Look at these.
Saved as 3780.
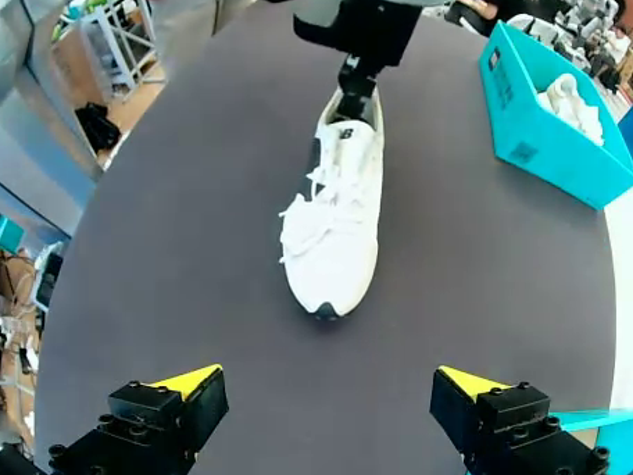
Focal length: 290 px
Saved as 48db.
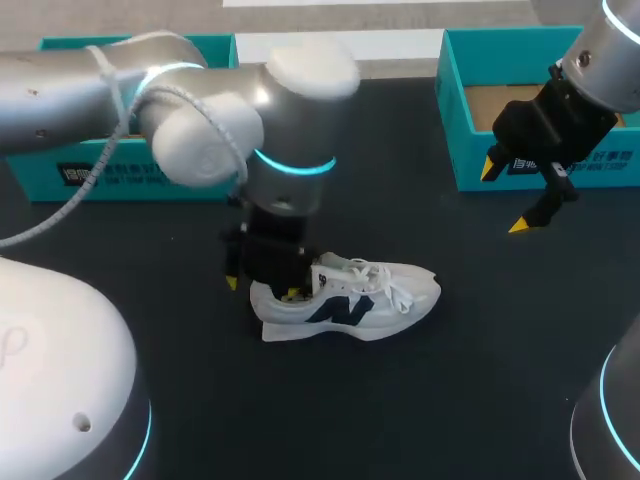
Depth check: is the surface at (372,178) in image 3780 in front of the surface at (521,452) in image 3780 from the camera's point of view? Nope
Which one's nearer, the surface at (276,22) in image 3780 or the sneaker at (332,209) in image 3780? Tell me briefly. The sneaker at (332,209) in image 3780, I think.
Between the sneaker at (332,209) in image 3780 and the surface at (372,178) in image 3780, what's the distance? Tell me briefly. The distance is about 2.3 inches.
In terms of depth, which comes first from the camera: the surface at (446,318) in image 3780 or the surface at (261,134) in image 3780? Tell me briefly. The surface at (446,318) in image 3780 sits closer.
